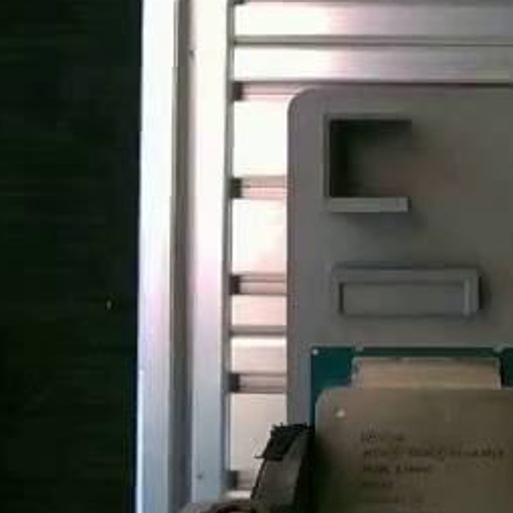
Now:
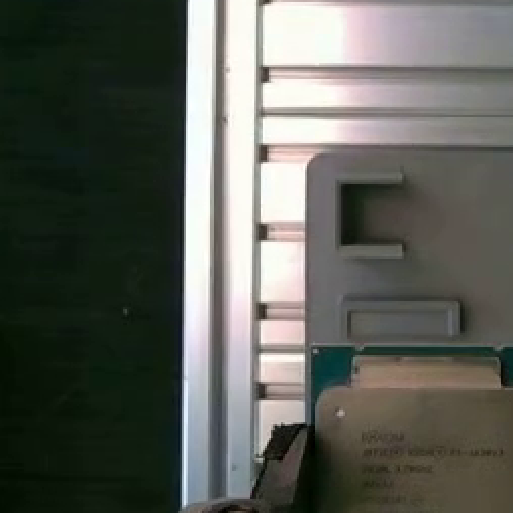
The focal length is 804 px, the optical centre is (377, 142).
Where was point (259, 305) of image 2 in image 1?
[231, 278]
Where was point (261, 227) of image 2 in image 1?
[234, 181]
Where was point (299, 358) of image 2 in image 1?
[280, 343]
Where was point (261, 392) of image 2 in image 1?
[233, 384]
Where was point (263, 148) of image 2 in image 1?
[236, 85]
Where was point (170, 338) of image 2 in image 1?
hidden
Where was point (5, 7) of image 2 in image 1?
out of view
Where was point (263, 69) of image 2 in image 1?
out of view
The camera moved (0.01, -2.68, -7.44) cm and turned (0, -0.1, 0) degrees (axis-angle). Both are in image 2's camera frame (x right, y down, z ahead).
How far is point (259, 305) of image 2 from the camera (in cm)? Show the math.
In image 1: (231, 278)
Lens distortion: small
Corrected for the turn = (231, 278) rotated by (0, 0.1, 0) degrees = (232, 278)
Disparity in x = 232 − 259 = -27 px
Pixels from centre = 232 − 377 = -145 px
Depth = (focal length × move right − pixels from centre × move ahead) / disparity = (804 × 0.01 − (-145) × (-7.44)) / (-27) = (8.04 − 1078.8) / (-27) = -1070.76 / (-27) = 39.7 cm
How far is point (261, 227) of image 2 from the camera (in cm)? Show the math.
In image 1: (234, 181)
Lens distortion: small
Corrected for the turn = (234, 181) rotated by (0, 0.1, 0) degrees = (235, 181)
Disparity in y = 181 − 227 = -46 px
Pixels from centre = 181 − 142 = 39 px
Depth = (focal length × move down − pixels from centre × move ahead) / disparity = (804 × (-2.68) − 39 × (-7.44)) / (-46) = (-2154.72 − (-290.16)) / (-46) = -1864.56 / (-46) = 40.5 cm
